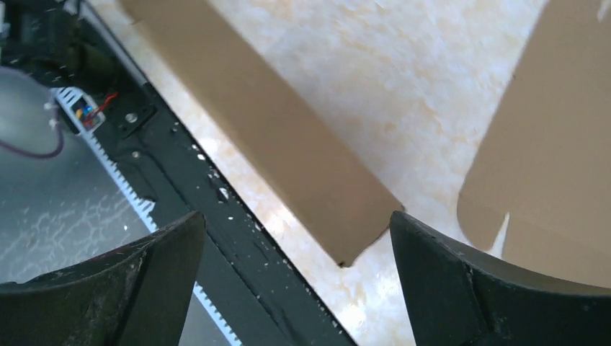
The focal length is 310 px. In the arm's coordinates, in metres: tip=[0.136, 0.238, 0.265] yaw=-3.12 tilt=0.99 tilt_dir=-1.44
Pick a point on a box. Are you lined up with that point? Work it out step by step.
Box: pixel (331, 192)
Spot straight below the gripper: (311, 216)
Error right in the image ≈ 0.012 m
Error up in the image ≈ 0.016 m
Image right, in the arm's axes = (cos(yaw), sin(yaw)) = (cos(-3.12), sin(-3.12)) = (-1.000, -0.022)
Image up, in the arm's axes = (-sin(yaw), cos(yaw)) = (0.022, -1.000)
Move = error right · image right + error up · image up = 0.012 · (-1.000, -0.022) + 0.016 · (0.022, -1.000) = (-0.012, -0.016) m
New position = tip + move = (0.136, 0.238) + (-0.012, -0.016) = (0.124, 0.222) m
Distance to move = √((-0.012)² + (-0.016)²) = 0.02000 m
Lined up (within 0.02 m)? 0.02000 ≥ 0.02, so no
